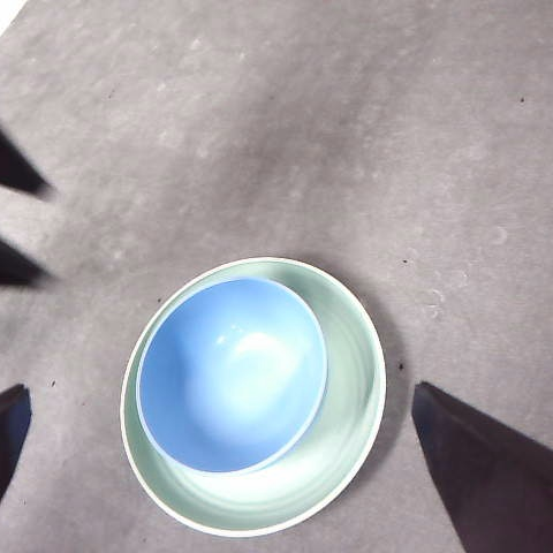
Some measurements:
Operator: What distance lies between the green plate located at (349, 380) and the tips of the gripper?
(A) 0.259 meters
(B) 0.436 meters
(C) 0.154 meters
Robot: A
Operator: gripper pushed 0.2 meters where it points... still short of the blue bowl located at (228, 375)?
(A) Yes
(B) No
Robot: A
Operator: My fingers vs the blue bowl located at (228, 375): how far apart, left to right?
Robot: Right: 0.005 meters.
